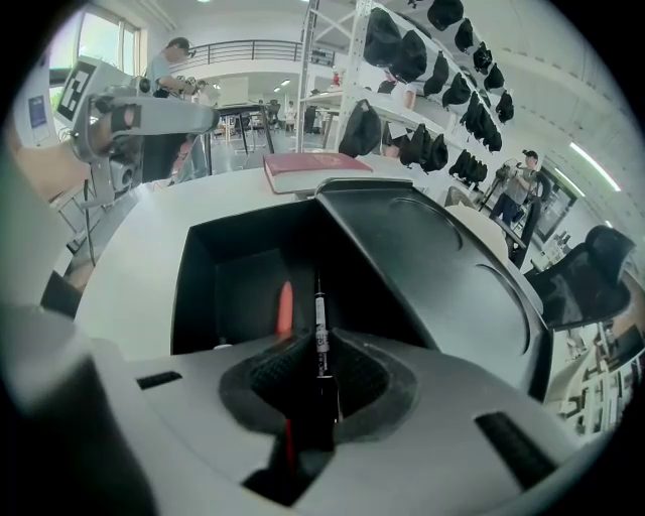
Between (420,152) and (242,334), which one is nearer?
(242,334)

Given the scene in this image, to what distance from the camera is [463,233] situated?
0.122m

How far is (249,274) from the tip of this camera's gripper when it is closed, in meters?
0.085

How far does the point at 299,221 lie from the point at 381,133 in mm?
616

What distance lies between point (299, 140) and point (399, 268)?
122.7 cm

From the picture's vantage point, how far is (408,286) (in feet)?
0.262

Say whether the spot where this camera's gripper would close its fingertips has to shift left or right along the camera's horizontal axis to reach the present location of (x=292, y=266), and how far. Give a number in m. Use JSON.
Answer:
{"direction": "left", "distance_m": 0.024}

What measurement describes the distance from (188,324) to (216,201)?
25.6 cm

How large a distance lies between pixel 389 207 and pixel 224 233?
16.0 cm

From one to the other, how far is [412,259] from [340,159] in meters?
0.331

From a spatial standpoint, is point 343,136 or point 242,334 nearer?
point 242,334

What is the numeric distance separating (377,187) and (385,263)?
0.107 m

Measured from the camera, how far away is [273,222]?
143 millimetres

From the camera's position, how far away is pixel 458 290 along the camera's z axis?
0.259 ft

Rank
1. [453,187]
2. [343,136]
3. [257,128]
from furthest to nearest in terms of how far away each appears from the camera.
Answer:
1. [257,128]
2. [453,187]
3. [343,136]

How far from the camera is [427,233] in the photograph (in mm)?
116

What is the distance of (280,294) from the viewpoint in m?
0.137

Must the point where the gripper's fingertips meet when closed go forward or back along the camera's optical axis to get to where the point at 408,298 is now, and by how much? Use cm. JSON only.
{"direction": "back", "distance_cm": 3.2}

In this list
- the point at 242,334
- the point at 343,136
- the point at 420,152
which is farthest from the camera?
the point at 420,152

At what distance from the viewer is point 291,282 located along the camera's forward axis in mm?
147

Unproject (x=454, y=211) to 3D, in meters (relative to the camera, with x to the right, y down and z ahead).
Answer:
(0.425, -0.143, 0.387)

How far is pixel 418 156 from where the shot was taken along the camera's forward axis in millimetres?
634

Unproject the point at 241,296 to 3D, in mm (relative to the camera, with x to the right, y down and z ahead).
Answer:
(-76, 39, 131)

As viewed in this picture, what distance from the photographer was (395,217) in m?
0.126

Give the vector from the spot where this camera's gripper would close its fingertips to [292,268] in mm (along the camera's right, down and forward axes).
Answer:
(-23, -39, 50)

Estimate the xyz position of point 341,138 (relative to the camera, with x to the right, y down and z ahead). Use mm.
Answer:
(78, -469, 518)

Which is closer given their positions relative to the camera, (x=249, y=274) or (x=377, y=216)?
(x=377, y=216)
